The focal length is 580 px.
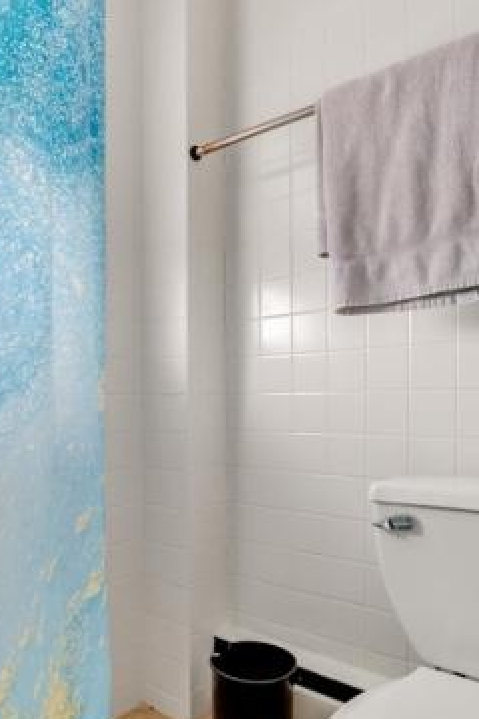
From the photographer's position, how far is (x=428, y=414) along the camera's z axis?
1.34m

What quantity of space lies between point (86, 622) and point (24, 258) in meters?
0.41

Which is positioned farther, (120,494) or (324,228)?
(120,494)

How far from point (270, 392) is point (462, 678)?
0.87m

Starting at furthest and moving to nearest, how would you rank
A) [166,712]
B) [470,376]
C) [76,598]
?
[166,712], [470,376], [76,598]

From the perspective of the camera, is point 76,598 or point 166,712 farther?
point 166,712

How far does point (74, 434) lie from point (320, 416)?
97 cm

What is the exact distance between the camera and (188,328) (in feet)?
5.34

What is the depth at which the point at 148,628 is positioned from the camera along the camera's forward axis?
164 cm

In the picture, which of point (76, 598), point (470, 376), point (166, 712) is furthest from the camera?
point (166, 712)

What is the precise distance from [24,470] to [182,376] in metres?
1.04

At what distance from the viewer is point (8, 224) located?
595 millimetres

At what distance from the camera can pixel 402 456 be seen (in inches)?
54.0

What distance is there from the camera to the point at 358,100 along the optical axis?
1.37m

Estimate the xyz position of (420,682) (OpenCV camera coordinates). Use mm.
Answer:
(323, 576, 961)

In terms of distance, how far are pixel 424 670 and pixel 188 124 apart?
148 cm

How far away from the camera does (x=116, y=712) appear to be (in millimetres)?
1572

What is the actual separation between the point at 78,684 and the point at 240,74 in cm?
168

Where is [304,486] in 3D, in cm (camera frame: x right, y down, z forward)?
(18, 35, 154)

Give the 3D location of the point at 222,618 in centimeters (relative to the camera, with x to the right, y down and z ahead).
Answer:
(-5, 78, 164)

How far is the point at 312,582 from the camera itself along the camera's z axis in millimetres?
1490

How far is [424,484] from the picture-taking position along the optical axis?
1.11 m

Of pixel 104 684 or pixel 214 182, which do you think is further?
pixel 214 182
